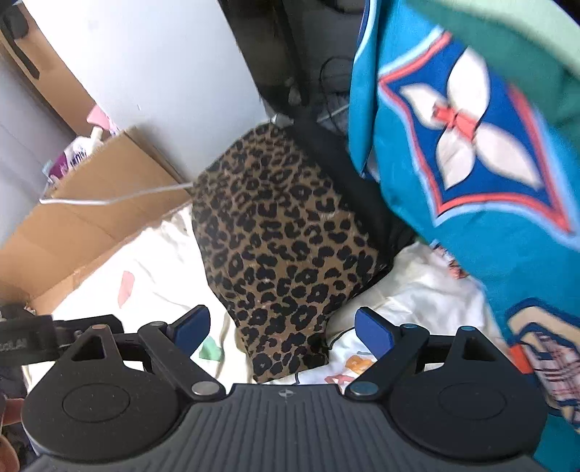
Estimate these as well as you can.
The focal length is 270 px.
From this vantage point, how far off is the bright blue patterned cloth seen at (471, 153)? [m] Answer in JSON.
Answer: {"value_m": 0.165}
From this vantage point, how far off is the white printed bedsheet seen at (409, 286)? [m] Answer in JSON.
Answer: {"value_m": 0.312}
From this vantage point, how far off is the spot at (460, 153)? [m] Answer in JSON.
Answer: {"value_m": 0.176}
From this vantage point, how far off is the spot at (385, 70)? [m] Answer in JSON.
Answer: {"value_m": 0.201}
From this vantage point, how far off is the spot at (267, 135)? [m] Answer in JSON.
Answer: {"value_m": 0.395}
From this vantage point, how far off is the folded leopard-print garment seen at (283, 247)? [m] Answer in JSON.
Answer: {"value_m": 0.315}
